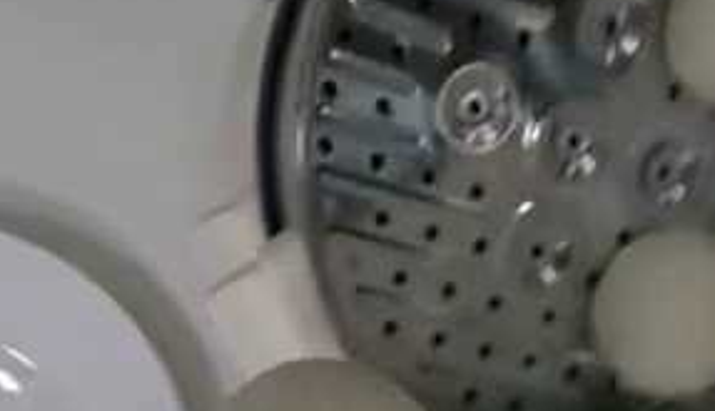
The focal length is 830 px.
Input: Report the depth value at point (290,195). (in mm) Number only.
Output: 334
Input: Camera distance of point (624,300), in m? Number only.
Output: 0.386
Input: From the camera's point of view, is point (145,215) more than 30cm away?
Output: Yes
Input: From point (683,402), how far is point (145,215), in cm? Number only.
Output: 30.1
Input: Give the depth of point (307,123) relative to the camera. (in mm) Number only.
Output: 344
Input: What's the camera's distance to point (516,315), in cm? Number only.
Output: 39.2
